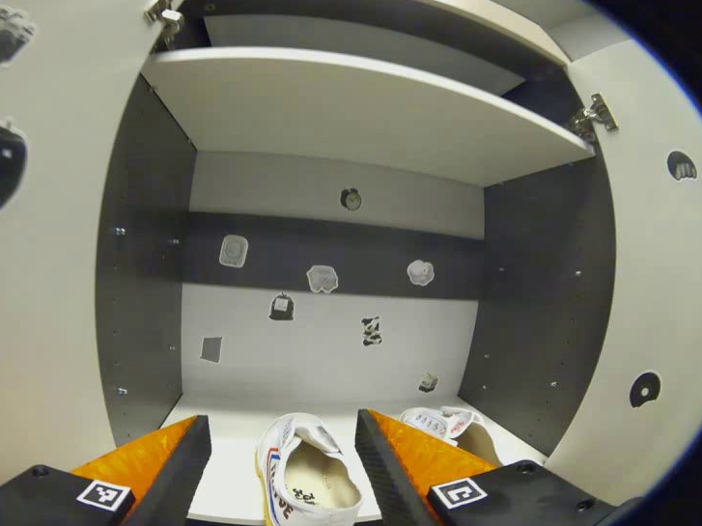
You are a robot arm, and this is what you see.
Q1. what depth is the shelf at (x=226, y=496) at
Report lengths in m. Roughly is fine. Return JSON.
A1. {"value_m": 0.20}

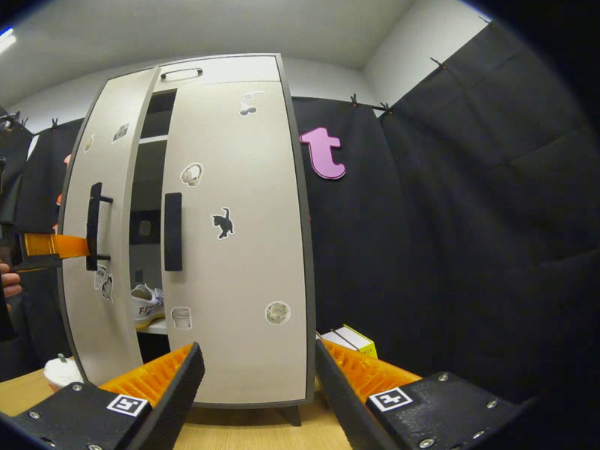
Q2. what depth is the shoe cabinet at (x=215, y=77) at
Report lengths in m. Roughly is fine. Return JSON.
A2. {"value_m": 0.48}

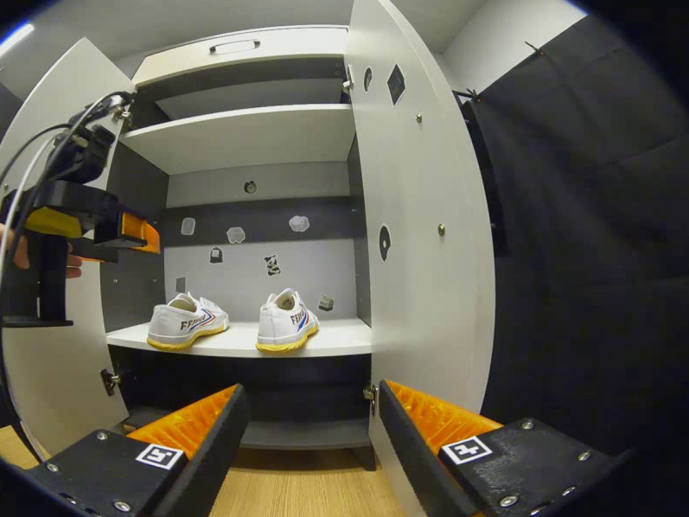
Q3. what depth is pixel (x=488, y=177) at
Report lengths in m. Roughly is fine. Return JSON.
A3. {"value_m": 0.92}

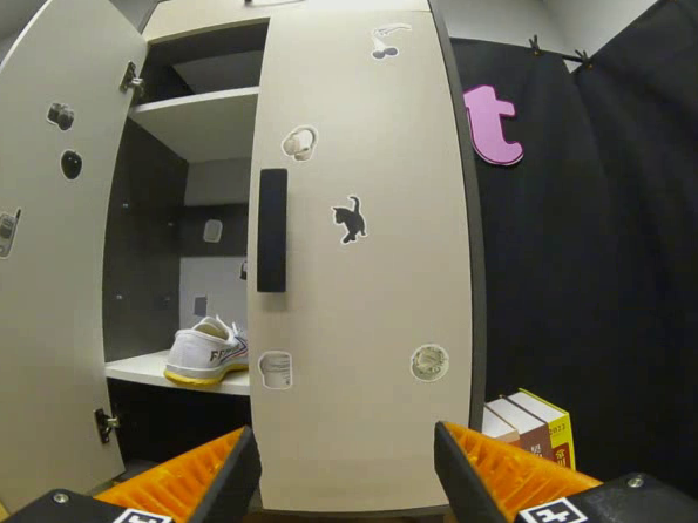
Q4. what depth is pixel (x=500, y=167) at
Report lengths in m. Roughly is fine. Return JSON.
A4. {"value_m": 0.90}

